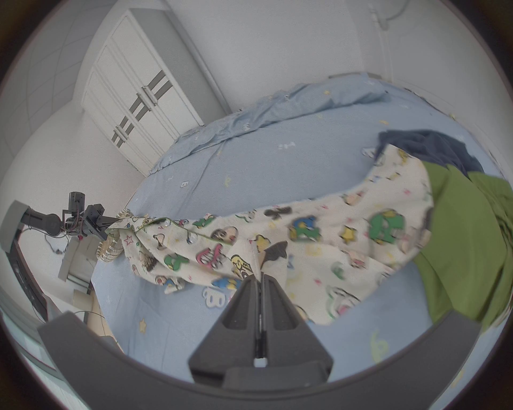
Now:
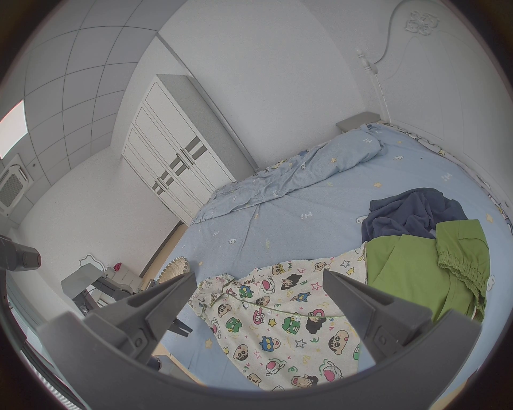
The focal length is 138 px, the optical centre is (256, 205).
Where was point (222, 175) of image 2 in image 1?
[188, 117]
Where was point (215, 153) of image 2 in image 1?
[182, 91]
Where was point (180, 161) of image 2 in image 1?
[141, 102]
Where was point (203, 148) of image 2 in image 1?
[168, 84]
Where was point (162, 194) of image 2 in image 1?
[122, 146]
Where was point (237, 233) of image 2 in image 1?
[193, 174]
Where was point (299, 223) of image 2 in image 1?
[276, 154]
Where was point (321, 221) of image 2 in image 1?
[308, 151]
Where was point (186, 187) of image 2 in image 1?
[147, 134]
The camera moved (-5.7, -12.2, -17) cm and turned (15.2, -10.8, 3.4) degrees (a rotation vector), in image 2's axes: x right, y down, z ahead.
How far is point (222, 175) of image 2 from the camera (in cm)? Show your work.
In image 1: (188, 117)
Lens distortion: too large to triangulate
Depth by eye ≈ 153.1 cm
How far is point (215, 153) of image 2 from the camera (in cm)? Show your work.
In image 1: (182, 91)
Lens distortion: too large to triangulate
Depth by eye ≈ 137.0 cm
